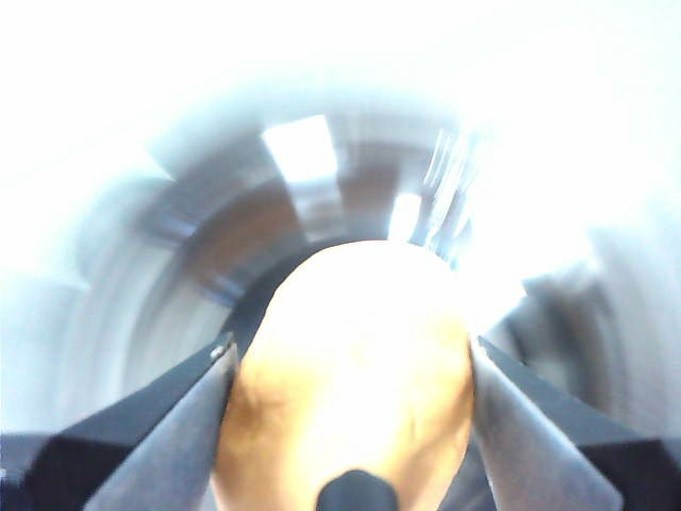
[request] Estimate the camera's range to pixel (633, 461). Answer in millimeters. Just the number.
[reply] 66
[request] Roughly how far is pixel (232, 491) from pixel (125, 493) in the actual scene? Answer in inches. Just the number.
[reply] 1.3
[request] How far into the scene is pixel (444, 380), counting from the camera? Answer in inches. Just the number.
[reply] 4.2
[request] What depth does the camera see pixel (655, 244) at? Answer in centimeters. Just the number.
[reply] 25.0
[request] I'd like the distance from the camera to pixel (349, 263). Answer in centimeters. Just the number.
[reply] 12.1
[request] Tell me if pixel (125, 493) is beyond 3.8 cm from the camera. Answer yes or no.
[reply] Yes
